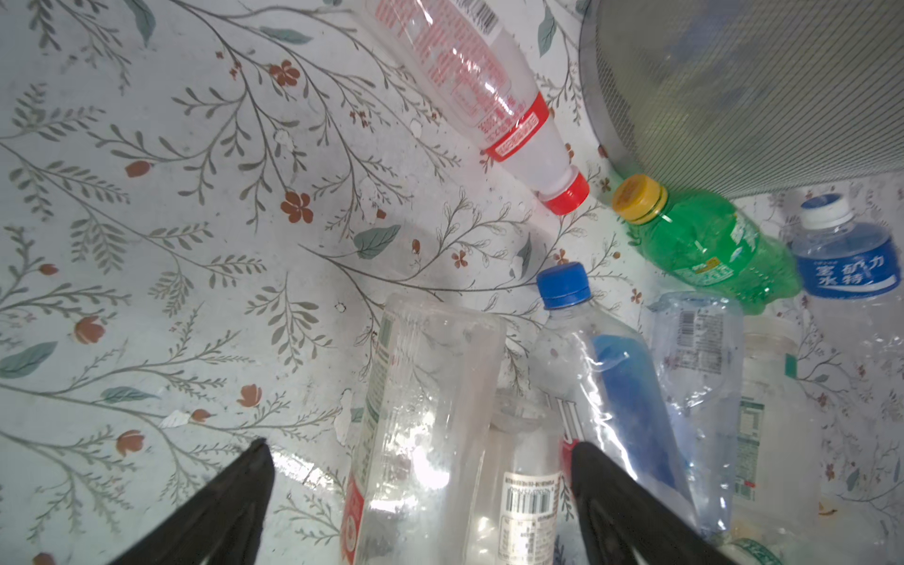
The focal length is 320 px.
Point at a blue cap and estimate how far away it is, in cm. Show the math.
Position in the image: (563, 285)
Edges: (558, 265), (568, 306)
Size in the image = √((568 − 558)² + (306 − 265)²) = 42 px
Physical size ≈ 2.5 cm
Distance = focal length × physical size / size in the image = 320 × 2.5 / 42 = 19.0 cm
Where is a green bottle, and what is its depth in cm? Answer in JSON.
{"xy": [689, 228], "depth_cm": 22.5}
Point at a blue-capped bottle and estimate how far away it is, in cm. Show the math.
Position in the image: (591, 363)
Edges: (560, 416), (658, 386)
Size in the image = √((658 − 560)² + (416 − 386)²) = 102 px
Physical size ≈ 6.0 cm
Distance = focal length × physical size / size in the image = 320 × 6.0 / 102 = 18.8 cm
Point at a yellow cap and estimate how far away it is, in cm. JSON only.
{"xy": [641, 197], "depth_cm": 22.0}
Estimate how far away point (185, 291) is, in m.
0.170
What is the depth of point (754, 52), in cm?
16.3
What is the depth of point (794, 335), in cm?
32.5
